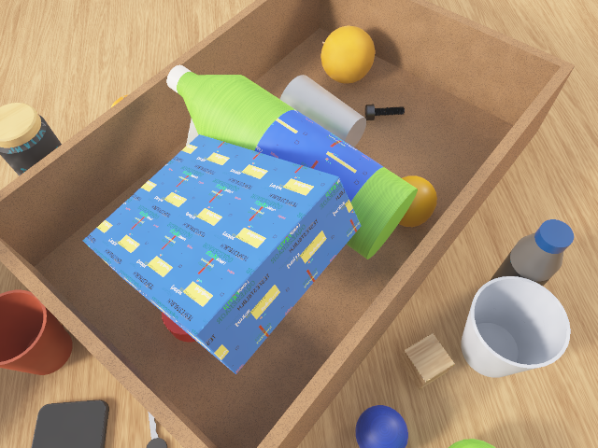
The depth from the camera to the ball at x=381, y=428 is 454 mm.
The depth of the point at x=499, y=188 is 647 mm.
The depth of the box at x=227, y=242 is 391 mm.
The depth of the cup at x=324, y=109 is 640 mm.
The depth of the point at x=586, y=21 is 810 mm.
